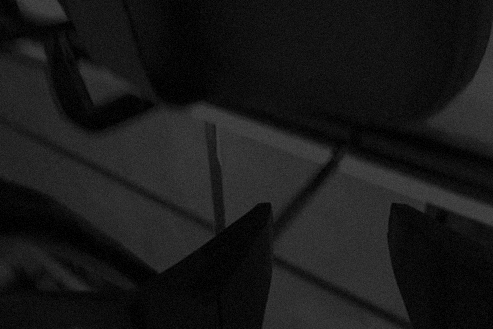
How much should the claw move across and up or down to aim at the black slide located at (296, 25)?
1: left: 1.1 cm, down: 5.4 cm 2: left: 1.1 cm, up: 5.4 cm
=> 2
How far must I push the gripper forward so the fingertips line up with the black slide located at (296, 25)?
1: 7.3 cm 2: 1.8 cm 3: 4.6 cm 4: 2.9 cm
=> 3
